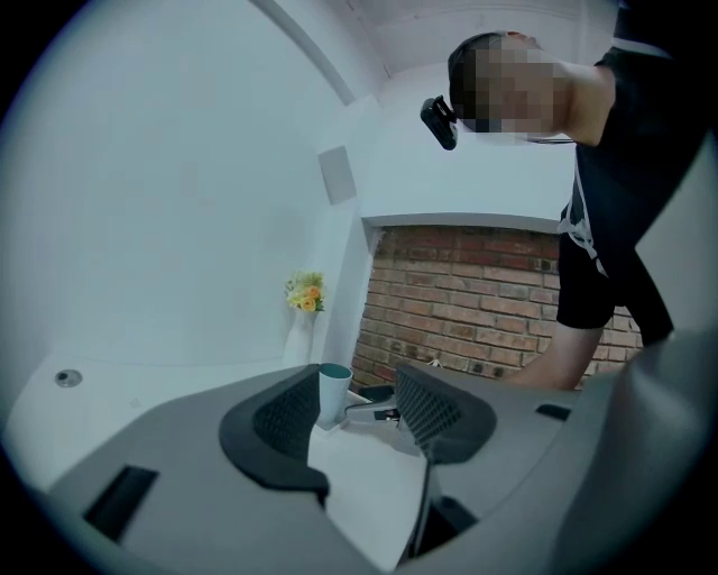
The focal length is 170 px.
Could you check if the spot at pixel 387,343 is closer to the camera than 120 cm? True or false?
true
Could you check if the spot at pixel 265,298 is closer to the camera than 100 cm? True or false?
true
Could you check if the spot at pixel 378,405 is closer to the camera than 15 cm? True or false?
false
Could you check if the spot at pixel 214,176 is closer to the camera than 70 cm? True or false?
true
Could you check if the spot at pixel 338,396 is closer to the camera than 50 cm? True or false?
true
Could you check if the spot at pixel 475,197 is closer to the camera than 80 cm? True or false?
true
